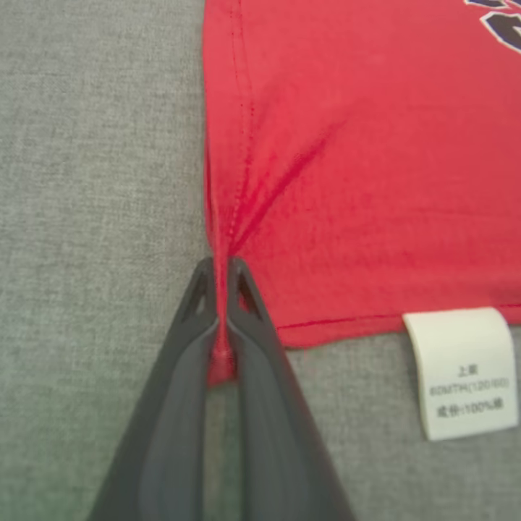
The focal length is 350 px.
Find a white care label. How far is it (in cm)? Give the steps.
Position in the image: (460, 337)
Edge pixels: (454, 310), (476, 433)
Span in pixels = √((476 − 454)² + (433 − 310)²) = 125 px
Physical span ≈ 3.1 cm
Depth = focal length × physical span ÷ span in pixels = 350 × 3.1 ÷ 125 = 8.7 cm
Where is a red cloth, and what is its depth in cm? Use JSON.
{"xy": [441, 165], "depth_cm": 12.1}
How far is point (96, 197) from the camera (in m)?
0.107
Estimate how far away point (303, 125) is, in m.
0.125
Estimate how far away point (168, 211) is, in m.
0.106
